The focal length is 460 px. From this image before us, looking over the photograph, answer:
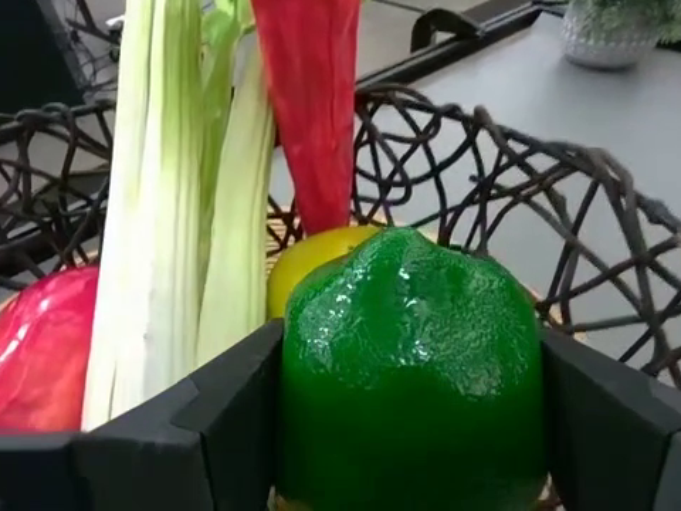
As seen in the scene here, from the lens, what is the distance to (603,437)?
0.071 meters

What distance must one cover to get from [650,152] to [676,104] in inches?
3.76

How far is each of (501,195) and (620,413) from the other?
127 millimetres

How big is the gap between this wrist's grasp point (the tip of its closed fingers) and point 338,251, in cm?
7.0

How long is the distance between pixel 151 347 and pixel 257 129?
0.301 ft

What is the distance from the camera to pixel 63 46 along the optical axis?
214.0 cm

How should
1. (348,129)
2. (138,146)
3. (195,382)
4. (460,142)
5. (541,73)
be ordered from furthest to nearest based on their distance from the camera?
(541,73)
(460,142)
(348,129)
(138,146)
(195,382)

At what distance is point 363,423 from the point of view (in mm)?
75

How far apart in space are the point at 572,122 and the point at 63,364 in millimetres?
395

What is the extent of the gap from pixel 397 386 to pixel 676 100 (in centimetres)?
46.3

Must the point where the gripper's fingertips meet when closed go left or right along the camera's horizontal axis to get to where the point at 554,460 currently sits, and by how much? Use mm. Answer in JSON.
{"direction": "right", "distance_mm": 26}

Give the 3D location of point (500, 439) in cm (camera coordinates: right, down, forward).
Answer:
(2.7, 3.1, 7.6)

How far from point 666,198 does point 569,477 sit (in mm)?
295

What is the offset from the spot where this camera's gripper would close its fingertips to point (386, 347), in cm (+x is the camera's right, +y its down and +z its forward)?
(-0.8, -0.5, -3.2)

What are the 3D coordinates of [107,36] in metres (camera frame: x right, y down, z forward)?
(-1.336, -1.256, 2.694)

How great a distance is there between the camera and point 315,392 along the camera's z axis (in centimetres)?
7.8

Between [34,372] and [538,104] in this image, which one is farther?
[538,104]

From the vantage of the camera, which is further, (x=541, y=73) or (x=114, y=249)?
(x=541, y=73)

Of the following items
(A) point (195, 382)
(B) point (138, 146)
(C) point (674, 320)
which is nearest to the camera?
(A) point (195, 382)

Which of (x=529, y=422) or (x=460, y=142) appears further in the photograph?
(x=460, y=142)

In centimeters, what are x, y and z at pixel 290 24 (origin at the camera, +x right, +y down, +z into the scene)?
(-1.7, -7.9, 15.9)

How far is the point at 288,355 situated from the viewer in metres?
0.085

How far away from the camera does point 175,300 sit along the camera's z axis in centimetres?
15.0

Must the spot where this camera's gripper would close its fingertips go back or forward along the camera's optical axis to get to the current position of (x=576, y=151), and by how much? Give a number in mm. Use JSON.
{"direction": "forward", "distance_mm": 38}

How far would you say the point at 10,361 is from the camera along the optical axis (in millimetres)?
152

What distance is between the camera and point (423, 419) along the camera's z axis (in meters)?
0.074

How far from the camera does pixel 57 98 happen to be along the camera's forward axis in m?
2.161
